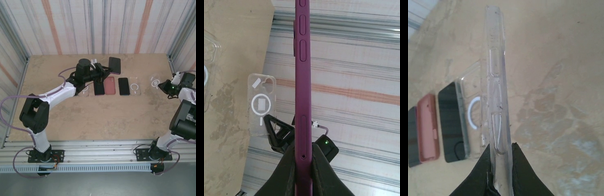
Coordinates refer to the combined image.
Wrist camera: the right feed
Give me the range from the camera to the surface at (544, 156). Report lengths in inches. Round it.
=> 8 in
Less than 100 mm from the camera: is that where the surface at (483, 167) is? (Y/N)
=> Y
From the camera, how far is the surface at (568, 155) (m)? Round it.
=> 0.18 m
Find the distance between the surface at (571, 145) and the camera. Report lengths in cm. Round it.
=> 18 cm
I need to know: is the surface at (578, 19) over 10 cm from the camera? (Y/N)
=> Y
